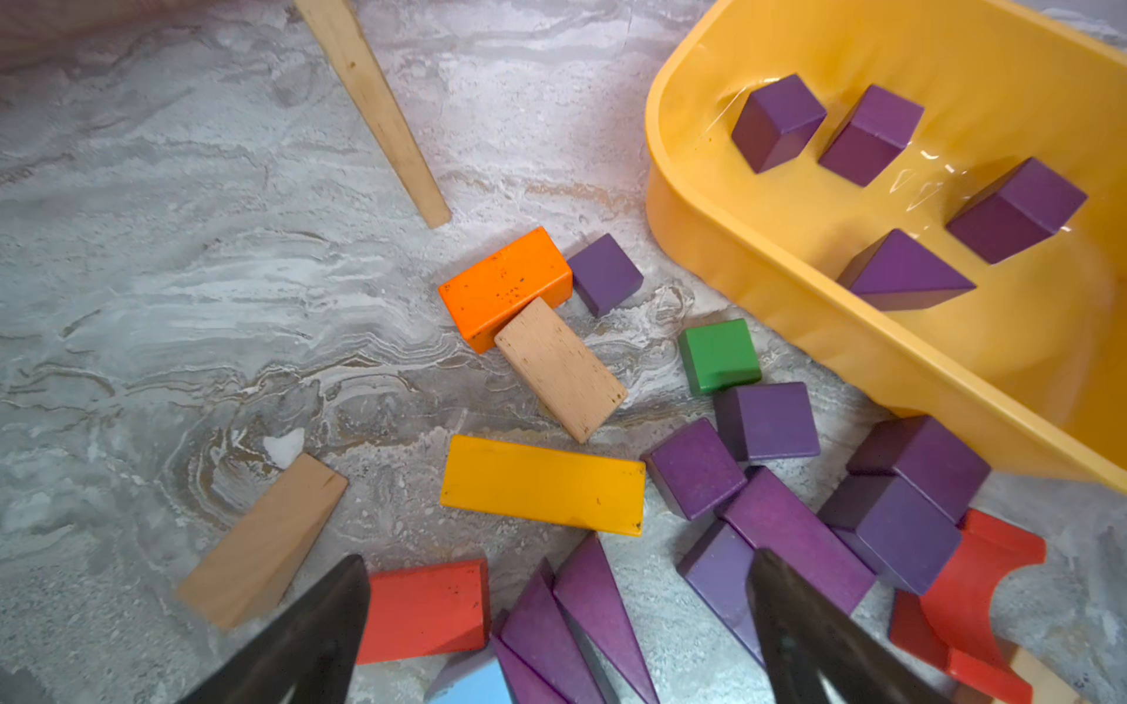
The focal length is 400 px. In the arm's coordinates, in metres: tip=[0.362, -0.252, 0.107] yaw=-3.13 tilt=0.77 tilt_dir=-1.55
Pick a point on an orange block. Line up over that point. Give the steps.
Orange block: pixel (491, 291)
Spot straight below the gripper: (561, 528)
Gap right in the image ~ -0.032 m
Gap up in the image ~ 0.098 m
Image right, in the arm's axes = (cos(yaw), sin(yaw)) = (cos(-3.13), sin(-3.13)) = (-1.000, -0.012)
Image up, in the arm's axes = (-sin(yaw), cos(yaw)) = (0.012, -1.000)
Move = gap right * image right + gap up * image up = -0.032 * (-1.000, -0.012) + 0.098 * (0.012, -1.000) = (0.033, -0.098) m
New position = tip + move = (0.362, -0.252) + (0.033, -0.098) = (0.395, -0.350) m
Length of the move = sqrt(0.033**2 + (-0.098)**2) = 0.103 m
Lined up already (within 0.02 m)? 0.103 >= 0.02, so no
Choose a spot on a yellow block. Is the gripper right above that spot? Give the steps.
Yellow block: pixel (514, 480)
Spot straight below the gripper: (561, 528)
Gap right in the image ~ -0.021 m
Gap up in the image ~ 0.019 m
Image right, in the arm's axes = (cos(yaw), sin(yaw)) = (cos(-3.13), sin(-3.13)) = (-1.000, -0.012)
Image up, in the arm's axes = (-sin(yaw), cos(yaw)) = (0.012, -1.000)
Move = gap right * image right + gap up * image up = -0.021 * (-1.000, -0.012) + 0.019 * (0.012, -1.000) = (0.021, -0.019) m
New position = tip + move = (0.362, -0.252) + (0.021, -0.019) = (0.383, -0.271) m
Length of the move = sqrt(0.021**2 + (-0.019)**2) = 0.028 m
Lined up (within 0.02 m)? 0.028 >= 0.02, so no
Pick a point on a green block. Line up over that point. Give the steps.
Green block: pixel (718, 350)
Spot straight below the gripper: (561, 528)
Gap right in the image ~ 0.076 m
Gap up in the image ~ 0.073 m
Image right, in the arm's axes = (cos(yaw), sin(yaw)) = (cos(-3.13), sin(-3.13)) = (-1.000, -0.012)
Image up, in the arm's axes = (-sin(yaw), cos(yaw)) = (0.012, -1.000)
Move = gap right * image right + gap up * image up = 0.076 * (-1.000, -0.012) + 0.073 * (0.012, -1.000) = (-0.075, -0.074) m
New position = tip + move = (0.362, -0.252) + (-0.075, -0.074) = (0.287, -0.326) m
Length of the move = sqrt((-0.075)**2 + (-0.074)**2) = 0.105 m
Lined up already (within 0.02 m)? 0.105 >= 0.02, so no
